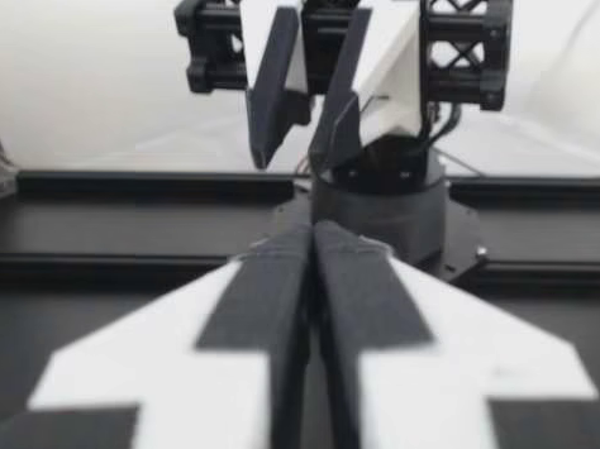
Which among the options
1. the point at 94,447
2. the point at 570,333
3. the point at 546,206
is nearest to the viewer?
the point at 94,447

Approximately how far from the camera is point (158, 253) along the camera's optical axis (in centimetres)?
70.6

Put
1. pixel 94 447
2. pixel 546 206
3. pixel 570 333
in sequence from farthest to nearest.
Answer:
1. pixel 546 206
2. pixel 570 333
3. pixel 94 447

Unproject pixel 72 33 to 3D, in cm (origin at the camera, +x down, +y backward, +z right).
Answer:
(-19.3, -81.6, -22.9)

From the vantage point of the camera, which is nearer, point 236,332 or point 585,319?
point 236,332

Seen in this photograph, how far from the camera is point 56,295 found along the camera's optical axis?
68.7 centimetres

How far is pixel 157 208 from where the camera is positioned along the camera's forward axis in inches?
31.45

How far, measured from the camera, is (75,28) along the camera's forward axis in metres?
0.814

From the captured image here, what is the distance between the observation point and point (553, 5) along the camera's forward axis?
841 mm

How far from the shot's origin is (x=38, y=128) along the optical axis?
0.861m

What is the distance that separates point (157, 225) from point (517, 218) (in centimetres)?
35.0

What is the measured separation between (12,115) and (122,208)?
0.166 m

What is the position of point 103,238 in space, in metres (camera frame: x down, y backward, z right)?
(0.013, -0.753, -0.182)

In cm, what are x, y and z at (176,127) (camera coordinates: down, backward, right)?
(-10.7, -88.4, -13.4)

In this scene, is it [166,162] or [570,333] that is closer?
[570,333]

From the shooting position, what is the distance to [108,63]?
0.837 metres

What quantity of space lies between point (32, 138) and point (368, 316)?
844mm

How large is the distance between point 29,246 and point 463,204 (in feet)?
1.379

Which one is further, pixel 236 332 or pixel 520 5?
pixel 520 5

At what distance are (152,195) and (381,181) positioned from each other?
10.63 inches

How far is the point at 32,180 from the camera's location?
0.823m

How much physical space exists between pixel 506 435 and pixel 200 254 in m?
0.657

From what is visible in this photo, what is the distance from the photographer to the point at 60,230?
2.510 ft
